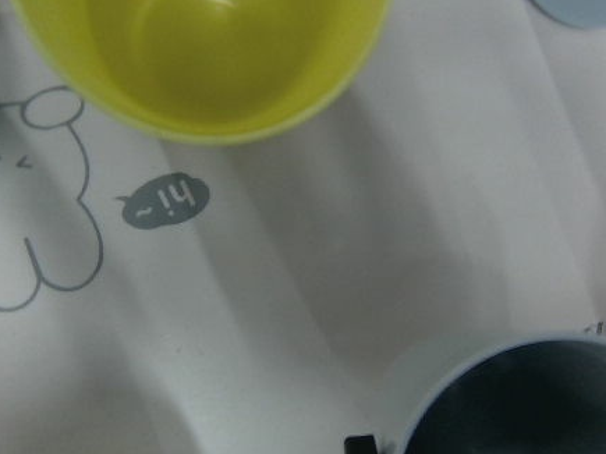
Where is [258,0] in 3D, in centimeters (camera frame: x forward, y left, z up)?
(20.8, 1.4, 7.2)

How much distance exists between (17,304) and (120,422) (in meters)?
0.051

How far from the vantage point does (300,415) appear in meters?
0.222

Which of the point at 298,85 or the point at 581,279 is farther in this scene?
the point at 581,279

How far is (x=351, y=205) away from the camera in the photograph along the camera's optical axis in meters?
0.220

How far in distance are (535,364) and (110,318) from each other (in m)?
0.139

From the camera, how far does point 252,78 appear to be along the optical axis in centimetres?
21.1

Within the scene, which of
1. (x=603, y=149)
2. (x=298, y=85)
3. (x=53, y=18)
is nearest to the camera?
(x=53, y=18)

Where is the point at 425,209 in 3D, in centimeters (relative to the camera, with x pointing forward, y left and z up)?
(22.3, -4.3, 0.6)

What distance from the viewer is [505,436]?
0.220 meters

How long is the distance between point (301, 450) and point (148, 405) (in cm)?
5.4

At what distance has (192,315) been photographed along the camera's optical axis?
0.216 meters

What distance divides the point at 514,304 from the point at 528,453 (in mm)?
51

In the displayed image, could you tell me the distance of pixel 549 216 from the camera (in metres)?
0.229

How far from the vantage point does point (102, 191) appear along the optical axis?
8.27 inches

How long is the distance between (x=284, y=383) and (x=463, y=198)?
3.52 inches

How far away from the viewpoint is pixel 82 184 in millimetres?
209

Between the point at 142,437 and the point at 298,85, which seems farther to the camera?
the point at 142,437

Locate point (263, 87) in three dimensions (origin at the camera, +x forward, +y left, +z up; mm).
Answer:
(210, 12, 45)

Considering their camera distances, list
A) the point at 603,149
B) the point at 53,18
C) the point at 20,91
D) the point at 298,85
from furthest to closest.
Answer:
the point at 603,149, the point at 20,91, the point at 298,85, the point at 53,18

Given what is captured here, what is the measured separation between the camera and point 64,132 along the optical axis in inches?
8.18

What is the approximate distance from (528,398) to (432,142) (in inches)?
3.69

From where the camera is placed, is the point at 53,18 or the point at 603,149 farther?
the point at 603,149
